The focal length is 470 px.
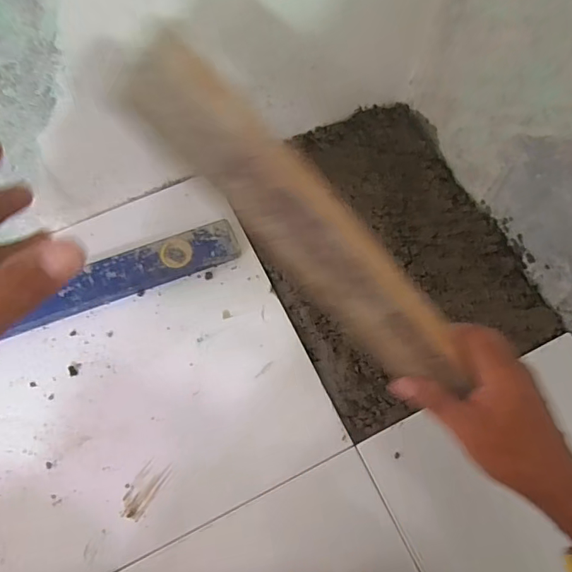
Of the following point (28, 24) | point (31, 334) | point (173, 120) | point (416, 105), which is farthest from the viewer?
point (416, 105)

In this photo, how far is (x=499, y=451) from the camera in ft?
1.130

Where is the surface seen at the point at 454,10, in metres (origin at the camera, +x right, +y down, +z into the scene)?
(0.186, -0.304, 0.514)

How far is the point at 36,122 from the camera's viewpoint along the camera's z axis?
0.455 metres

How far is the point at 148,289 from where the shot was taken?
575 mm

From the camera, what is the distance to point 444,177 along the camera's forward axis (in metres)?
0.636

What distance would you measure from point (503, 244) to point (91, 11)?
516 millimetres

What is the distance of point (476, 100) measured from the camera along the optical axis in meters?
0.546

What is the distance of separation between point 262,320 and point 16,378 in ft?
0.952

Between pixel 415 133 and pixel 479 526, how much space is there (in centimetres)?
49.7

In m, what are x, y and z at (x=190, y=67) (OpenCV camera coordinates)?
(-0.056, -0.127, 0.273)

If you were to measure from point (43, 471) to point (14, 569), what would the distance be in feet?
0.308

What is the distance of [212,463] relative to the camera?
1.695ft

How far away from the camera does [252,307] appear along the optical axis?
0.569 meters

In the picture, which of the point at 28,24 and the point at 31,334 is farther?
the point at 31,334

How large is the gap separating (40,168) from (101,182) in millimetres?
78

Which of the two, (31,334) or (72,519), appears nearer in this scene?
(72,519)

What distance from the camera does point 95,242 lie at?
1.991 ft

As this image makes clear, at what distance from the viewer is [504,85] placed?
49.8cm

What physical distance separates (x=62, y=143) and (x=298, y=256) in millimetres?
318

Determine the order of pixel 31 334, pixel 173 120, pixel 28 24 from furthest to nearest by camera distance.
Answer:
1. pixel 31 334
2. pixel 28 24
3. pixel 173 120

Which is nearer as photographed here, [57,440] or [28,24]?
[28,24]

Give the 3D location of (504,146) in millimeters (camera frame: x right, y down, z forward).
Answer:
(252, -161, 538)
